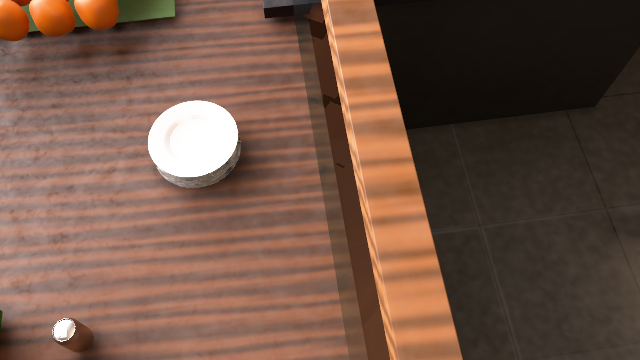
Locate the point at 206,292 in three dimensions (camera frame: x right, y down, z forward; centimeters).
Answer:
(-30.3, 30.1, 152.9)

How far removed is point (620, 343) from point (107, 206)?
2.063 meters

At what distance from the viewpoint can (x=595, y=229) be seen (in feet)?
8.472

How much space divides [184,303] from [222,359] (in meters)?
0.182

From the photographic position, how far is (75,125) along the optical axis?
1772 mm

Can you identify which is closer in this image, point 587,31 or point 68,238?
point 68,238

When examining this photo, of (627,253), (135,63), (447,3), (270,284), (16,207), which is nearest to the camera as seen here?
(270,284)

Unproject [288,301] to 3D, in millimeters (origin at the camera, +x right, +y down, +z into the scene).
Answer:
(-84, 322, 1518)

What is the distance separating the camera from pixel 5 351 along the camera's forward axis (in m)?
1.459

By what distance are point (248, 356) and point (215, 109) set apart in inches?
28.15

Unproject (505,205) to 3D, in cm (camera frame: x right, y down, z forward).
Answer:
(85.5, 11.8, 263.7)

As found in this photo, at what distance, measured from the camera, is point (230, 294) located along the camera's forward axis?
1527 mm

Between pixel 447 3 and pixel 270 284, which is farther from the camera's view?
pixel 447 3

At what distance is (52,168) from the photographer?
170.2 cm

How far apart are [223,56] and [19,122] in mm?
666

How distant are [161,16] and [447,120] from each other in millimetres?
1470

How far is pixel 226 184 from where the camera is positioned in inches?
66.05

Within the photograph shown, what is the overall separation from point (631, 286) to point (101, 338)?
7.034ft

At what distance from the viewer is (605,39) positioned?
2.403 metres

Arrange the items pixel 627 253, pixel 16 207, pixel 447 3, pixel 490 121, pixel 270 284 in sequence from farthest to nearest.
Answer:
1. pixel 490 121
2. pixel 627 253
3. pixel 447 3
4. pixel 16 207
5. pixel 270 284

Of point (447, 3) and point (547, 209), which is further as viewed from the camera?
point (547, 209)

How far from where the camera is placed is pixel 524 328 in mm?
2379

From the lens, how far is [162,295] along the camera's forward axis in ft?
5.004
